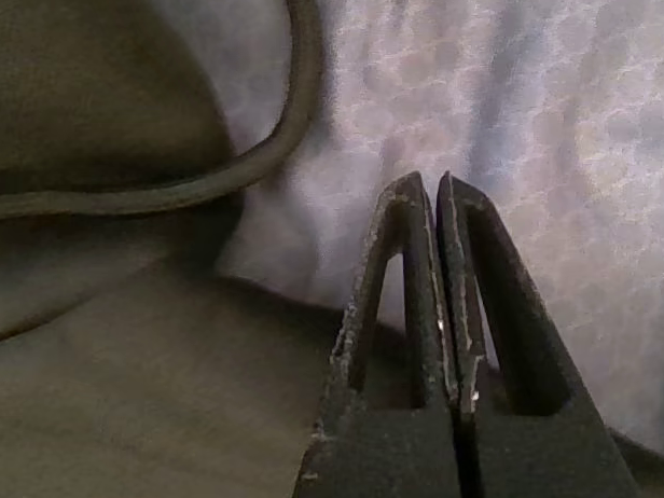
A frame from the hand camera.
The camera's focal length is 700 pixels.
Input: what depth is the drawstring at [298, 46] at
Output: about 5.3 in
